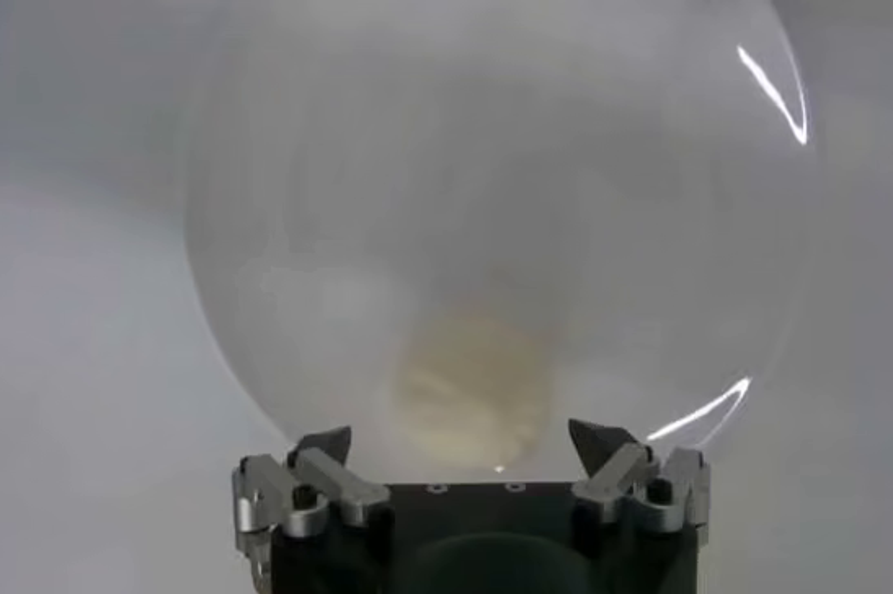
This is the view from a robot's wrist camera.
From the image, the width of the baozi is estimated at 3 in.
